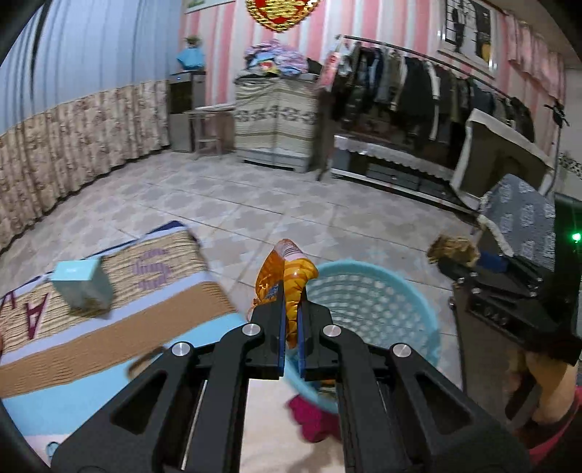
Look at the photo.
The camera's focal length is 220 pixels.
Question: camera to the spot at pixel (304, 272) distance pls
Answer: Approx. 107 mm.

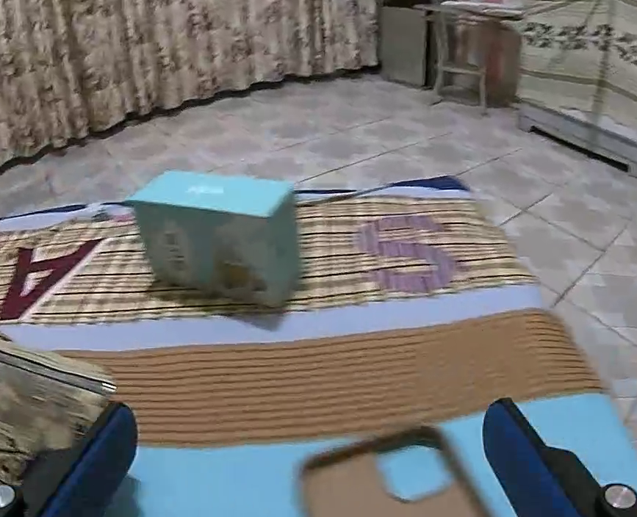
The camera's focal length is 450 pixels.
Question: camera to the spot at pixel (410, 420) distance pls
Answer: Approx. 216 mm.

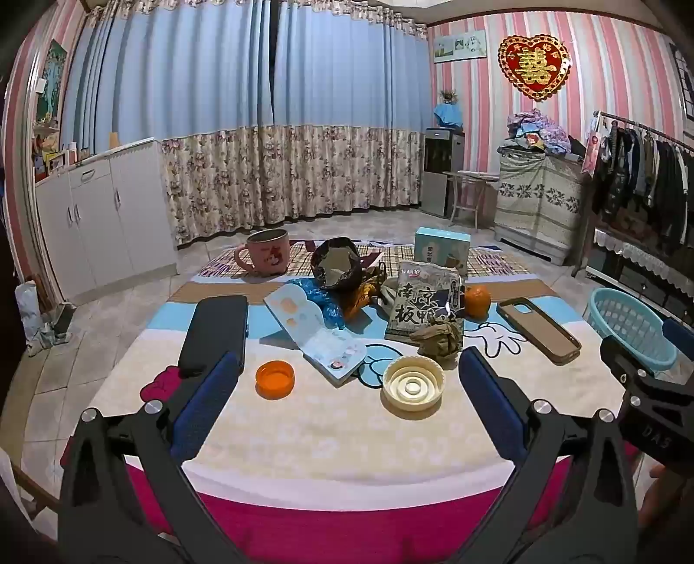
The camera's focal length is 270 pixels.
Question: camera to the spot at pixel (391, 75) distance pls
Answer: Approx. 2356 mm.

